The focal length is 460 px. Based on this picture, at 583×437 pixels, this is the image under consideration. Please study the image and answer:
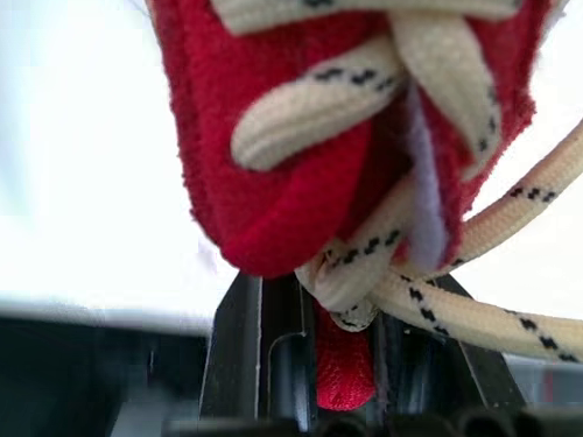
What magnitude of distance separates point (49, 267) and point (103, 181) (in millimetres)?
46

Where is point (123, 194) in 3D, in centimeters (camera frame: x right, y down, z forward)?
(-5.1, -0.8, 13.8)

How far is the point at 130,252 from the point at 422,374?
0.368ft

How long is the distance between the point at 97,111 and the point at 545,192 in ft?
0.35

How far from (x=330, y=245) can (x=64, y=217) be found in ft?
0.37

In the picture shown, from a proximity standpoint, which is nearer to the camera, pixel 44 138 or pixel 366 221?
pixel 366 221

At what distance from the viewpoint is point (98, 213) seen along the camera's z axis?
0.468 feet

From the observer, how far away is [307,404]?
0.07 metres

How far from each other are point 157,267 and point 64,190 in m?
0.04

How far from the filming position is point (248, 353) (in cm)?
6.4

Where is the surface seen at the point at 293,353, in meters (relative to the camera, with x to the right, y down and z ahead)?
(0.000, 0.019, 0.066)

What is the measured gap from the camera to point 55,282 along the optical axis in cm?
16.3

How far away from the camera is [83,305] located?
170mm

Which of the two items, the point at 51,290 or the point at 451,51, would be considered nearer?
the point at 451,51

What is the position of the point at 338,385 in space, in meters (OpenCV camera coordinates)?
(0.008, 0.028, 0.079)

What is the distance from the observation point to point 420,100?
5.2 centimetres

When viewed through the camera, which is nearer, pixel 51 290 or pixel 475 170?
pixel 475 170

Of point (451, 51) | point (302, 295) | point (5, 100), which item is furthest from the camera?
point (5, 100)

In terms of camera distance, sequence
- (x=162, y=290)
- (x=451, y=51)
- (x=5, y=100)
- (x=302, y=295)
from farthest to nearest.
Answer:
(x=162, y=290)
(x=5, y=100)
(x=302, y=295)
(x=451, y=51)

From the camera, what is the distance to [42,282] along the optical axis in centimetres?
16.3

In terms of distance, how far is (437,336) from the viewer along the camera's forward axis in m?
0.07

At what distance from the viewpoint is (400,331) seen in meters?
0.07
